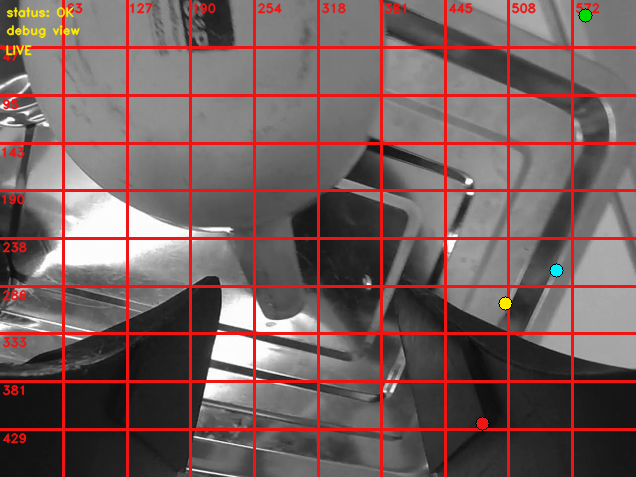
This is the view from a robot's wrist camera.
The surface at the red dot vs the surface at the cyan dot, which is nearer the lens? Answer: The surface at the red dot.
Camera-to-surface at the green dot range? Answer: The depth is 18.0 cm.
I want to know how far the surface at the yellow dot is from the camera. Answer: It's about 20.9 cm away.
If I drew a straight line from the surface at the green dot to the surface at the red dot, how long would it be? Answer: I'd say 19.8 cm.
